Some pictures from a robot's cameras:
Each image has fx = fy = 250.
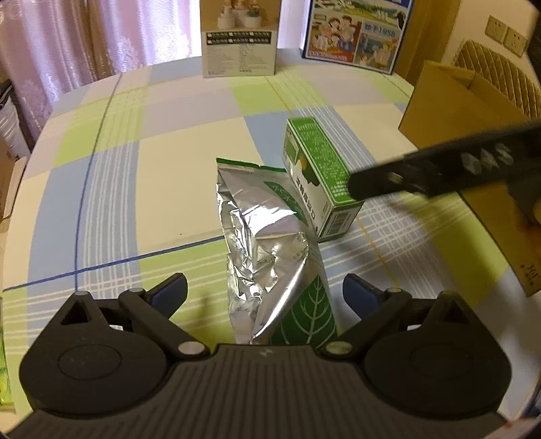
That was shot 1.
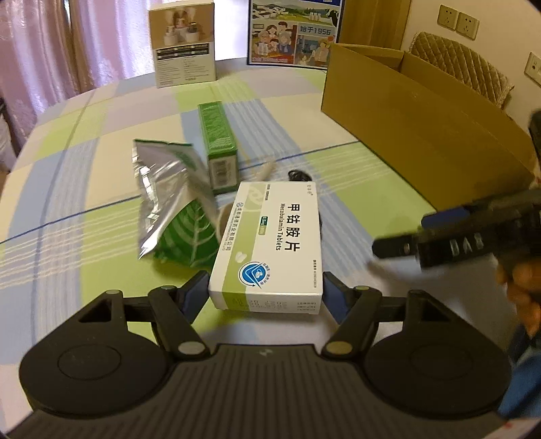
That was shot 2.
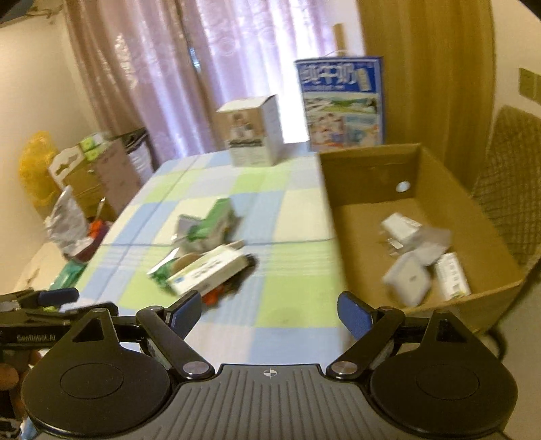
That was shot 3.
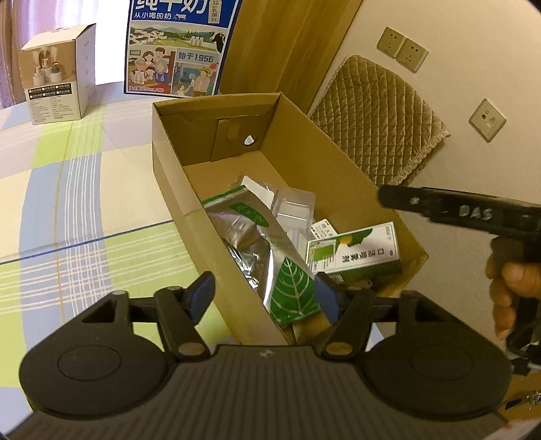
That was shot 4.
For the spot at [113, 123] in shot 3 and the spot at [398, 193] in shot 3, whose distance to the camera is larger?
spot at [113, 123] in shot 3
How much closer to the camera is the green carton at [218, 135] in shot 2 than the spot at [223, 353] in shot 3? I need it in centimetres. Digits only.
7.6
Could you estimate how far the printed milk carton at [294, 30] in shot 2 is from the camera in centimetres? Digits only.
48.6
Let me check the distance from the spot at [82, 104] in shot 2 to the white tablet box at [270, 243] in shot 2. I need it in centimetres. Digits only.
57.7
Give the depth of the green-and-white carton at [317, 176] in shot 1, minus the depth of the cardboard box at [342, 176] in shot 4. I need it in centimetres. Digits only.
-14.1
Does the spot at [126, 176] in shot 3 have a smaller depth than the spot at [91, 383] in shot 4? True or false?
False
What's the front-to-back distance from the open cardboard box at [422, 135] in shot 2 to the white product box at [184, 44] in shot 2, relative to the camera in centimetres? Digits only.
14.7
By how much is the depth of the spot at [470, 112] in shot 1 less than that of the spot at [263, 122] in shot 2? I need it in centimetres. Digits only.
15.7
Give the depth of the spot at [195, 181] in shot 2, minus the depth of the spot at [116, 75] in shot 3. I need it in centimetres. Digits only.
-110.1
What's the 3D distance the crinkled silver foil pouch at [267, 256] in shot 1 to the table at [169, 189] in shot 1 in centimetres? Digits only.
14.1
